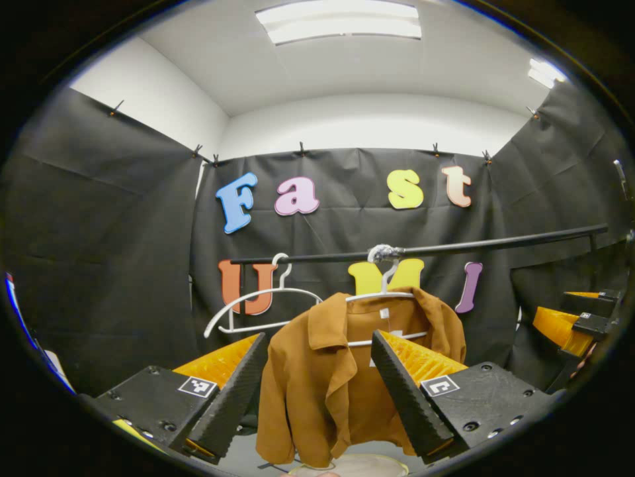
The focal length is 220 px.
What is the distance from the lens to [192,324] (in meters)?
0.802

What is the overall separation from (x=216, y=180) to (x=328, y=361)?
1.203m

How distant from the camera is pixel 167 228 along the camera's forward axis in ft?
2.710

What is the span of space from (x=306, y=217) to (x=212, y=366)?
87.6 cm

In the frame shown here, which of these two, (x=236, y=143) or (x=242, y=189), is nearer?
(x=242, y=189)

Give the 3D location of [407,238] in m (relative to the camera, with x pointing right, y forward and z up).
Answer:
(0.379, 0.824, -0.001)

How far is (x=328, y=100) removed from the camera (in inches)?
78.49

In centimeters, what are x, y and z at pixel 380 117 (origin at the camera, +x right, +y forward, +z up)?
(63.3, 175.3, 141.5)

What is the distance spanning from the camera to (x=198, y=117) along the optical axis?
5.595 feet

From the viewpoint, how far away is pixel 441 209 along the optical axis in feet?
2.647

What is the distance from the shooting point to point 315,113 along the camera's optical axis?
1.957 meters

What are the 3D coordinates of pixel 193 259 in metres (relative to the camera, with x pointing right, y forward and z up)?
(-0.622, 0.914, -0.116)

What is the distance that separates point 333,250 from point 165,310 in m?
0.824

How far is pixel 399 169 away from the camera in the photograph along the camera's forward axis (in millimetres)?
919

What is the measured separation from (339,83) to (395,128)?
96.4 centimetres

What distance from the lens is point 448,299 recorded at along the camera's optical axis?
716 millimetres

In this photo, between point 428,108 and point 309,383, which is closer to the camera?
point 309,383

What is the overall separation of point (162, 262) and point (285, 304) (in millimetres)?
609

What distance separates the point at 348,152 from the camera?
40.34 inches

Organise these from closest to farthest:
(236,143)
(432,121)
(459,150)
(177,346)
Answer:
(177,346), (459,150), (432,121), (236,143)

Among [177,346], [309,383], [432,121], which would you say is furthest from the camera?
[432,121]

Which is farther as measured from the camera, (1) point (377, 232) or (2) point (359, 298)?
(1) point (377, 232)

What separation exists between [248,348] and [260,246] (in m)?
0.841
